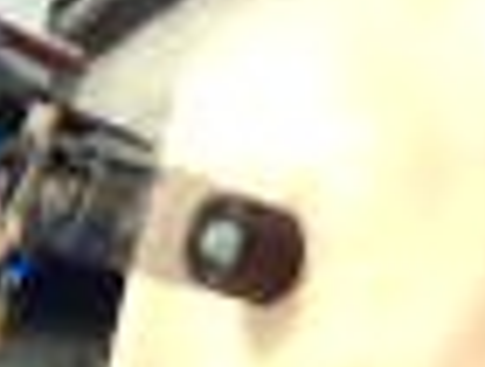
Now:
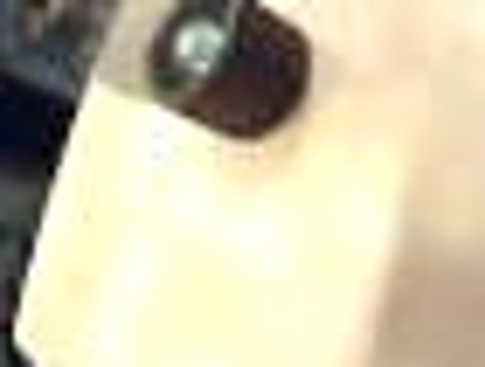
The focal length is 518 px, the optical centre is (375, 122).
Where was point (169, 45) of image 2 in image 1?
[198, 241]
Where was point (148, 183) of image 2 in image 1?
[191, 351]
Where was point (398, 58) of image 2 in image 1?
[368, 233]
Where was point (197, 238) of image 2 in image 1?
out of view
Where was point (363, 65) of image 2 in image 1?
[345, 240]
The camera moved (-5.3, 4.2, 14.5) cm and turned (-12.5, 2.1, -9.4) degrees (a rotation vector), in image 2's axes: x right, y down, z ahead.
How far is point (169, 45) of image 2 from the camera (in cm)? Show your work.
Match in image 1: (198, 241)
Lens distortion: too large to triangulate
Depth by eye ~ 33.4 cm
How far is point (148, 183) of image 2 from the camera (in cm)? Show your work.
Match in image 1: (191, 351)
Lens distortion: too large to triangulate
Depth by eye ~ 52.0 cm
